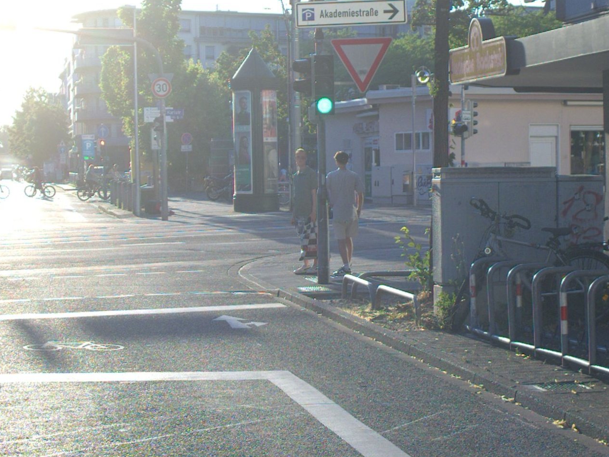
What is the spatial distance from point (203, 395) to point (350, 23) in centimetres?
1127

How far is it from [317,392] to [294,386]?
318 mm

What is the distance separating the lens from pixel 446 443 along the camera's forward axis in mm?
9507

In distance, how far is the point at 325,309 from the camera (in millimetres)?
18783

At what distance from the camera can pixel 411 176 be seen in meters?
57.8

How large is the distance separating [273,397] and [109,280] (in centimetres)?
1227

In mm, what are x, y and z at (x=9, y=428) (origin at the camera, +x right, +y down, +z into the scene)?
(-1773, 1197, 9861)

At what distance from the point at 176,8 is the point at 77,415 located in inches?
1912

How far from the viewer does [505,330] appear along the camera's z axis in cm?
1543

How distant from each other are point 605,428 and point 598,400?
1.01 metres

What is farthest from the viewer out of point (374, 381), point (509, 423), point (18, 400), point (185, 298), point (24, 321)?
point (185, 298)

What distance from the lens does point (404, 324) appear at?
642 inches

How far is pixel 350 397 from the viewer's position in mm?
11438

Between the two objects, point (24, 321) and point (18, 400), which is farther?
point (24, 321)

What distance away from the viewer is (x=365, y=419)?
10.5m

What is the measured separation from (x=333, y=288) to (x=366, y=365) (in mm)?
7443

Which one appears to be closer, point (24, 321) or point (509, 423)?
point (509, 423)

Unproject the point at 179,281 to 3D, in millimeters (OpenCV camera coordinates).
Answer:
(-1778, 752, 23344)

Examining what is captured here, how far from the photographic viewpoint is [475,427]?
10161mm

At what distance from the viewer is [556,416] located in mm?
10514

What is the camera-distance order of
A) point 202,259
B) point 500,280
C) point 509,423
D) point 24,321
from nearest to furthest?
point 509,423 < point 500,280 < point 24,321 < point 202,259

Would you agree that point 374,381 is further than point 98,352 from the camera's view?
No

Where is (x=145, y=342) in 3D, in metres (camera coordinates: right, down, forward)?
(-1.47, 1.04, 15.16)
